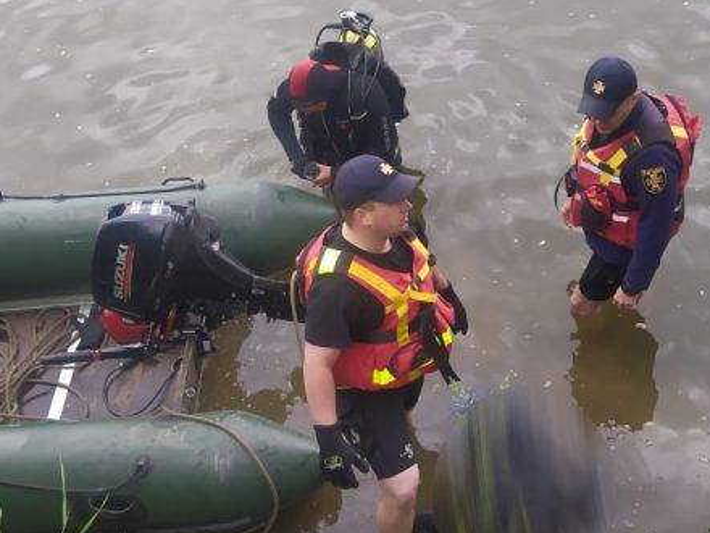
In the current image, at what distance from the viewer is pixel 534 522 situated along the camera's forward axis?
3258mm

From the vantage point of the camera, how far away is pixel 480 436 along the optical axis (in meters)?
3.46

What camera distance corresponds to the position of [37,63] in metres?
7.82

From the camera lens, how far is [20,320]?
5.00m

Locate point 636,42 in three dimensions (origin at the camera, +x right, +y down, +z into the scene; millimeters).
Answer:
(2295, -1823, 6474)

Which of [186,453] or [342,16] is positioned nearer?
[186,453]

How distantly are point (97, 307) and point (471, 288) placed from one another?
2.23 m

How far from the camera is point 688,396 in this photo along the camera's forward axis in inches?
168

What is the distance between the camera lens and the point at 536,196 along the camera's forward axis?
18.4 ft

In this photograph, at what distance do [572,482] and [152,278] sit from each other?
2.23 meters

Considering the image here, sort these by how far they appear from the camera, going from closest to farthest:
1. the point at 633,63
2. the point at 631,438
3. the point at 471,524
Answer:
the point at 471,524, the point at 631,438, the point at 633,63

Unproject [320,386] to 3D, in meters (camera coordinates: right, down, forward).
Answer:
(-0.12, 0.44, 3.00)

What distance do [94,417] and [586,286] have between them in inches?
105

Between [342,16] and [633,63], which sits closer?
[342,16]

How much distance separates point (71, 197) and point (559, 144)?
334 centimetres

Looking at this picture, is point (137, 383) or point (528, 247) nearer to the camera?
point (137, 383)

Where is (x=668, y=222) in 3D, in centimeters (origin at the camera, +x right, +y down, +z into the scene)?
(137, -19, 344)

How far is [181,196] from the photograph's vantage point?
16.7 ft

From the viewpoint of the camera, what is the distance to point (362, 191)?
112 inches

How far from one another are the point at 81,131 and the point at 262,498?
170 inches

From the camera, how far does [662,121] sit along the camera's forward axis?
133 inches

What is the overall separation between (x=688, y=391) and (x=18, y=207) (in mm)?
3985

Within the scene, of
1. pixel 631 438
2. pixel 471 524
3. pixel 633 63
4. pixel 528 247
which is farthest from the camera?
pixel 633 63
